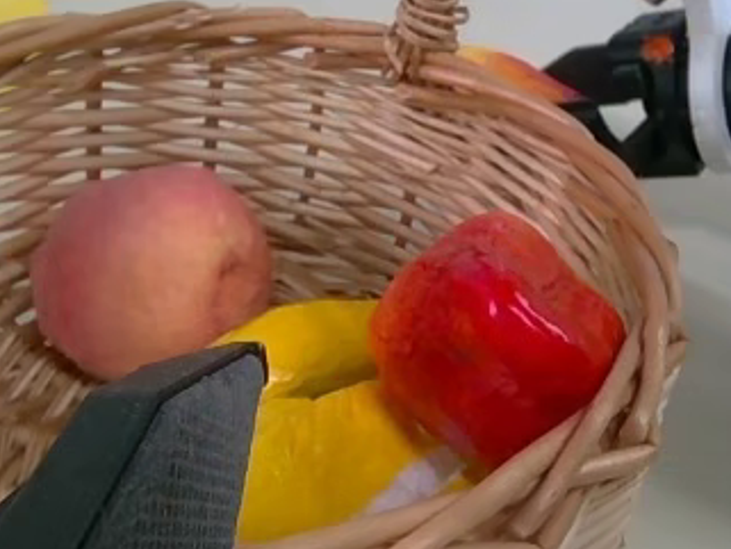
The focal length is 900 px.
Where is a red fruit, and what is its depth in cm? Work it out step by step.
Position in the image: (497, 342)
Edge pixels: (414, 417), (567, 264)
Size in the image = sqrt((567 - 414)^2 + (417 - 264)^2) = 216 px
Real size: about 4.8 cm
Depth = focal length * real size / size in the image = 900 * 4.8 / 216 = 20.0 cm
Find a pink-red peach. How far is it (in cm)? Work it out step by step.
Position in the image: (153, 260)
Edge pixels: (36, 304), (261, 225)
Size in the image = sqrt((261 - 36)^2 + (304 - 225)^2) = 238 px
Real size: about 6.5 cm
Depth = focal length * real size / size in the image = 900 * 6.5 / 238 = 24.6 cm
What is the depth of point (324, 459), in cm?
20.0
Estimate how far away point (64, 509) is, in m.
0.065
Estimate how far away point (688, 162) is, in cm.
36.0
